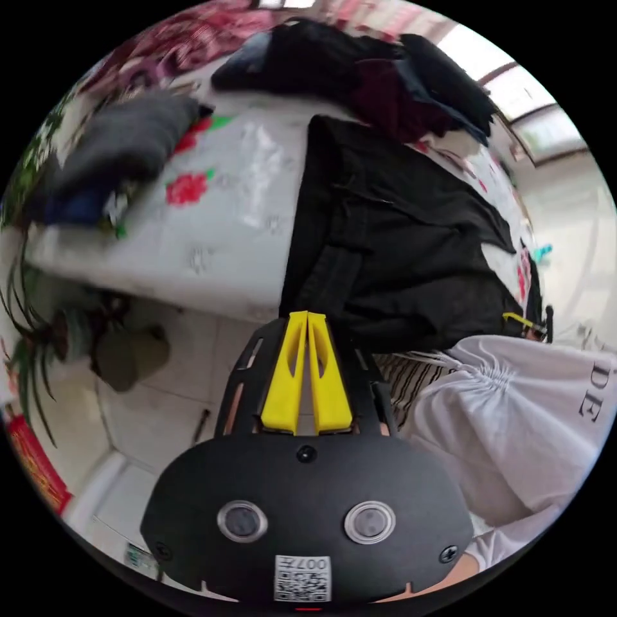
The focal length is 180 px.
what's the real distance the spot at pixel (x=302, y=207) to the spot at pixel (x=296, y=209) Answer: It comes to 1.1 cm.
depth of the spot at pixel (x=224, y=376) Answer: Approximately 89.2 cm.
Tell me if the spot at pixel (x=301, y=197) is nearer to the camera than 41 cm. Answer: Yep
